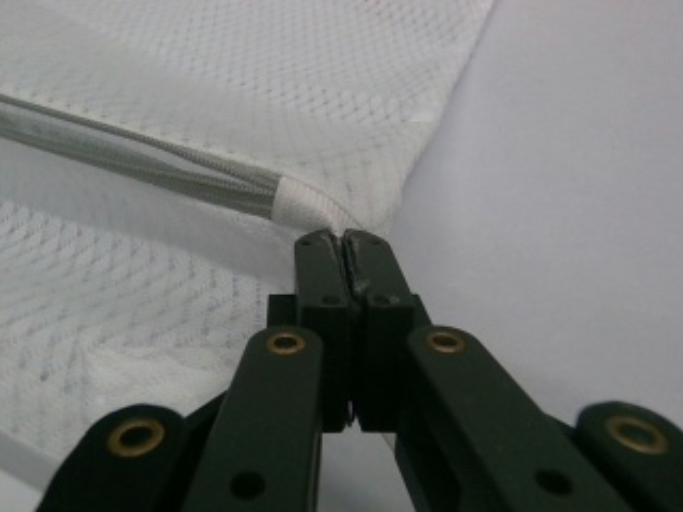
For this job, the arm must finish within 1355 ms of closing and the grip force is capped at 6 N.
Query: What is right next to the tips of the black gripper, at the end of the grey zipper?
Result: A white fabric tab
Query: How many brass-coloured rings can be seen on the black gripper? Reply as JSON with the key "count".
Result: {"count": 4}
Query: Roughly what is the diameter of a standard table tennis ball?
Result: 40 mm
Query: Find how much deeper point [393, 84] is than point [156, 393] in this image. (in centimetres) Leave out the unit.
Result: 10.8
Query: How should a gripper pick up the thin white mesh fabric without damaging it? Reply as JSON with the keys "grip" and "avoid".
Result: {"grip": "gentle pinch on a fold or edge", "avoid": "snagging or tearing the mesh"}
Query: Distance from point [393, 84] to the zipper at [73, 137], in centimetres? Leave out the unit.
Result: 14.1
Query: What is the distance between point [351, 88] and point [675, 131], measured point to point, in centimetres? Leave out the unit.
Result: 14.4
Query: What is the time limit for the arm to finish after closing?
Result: The arm must finish within 1355 ms of closing.
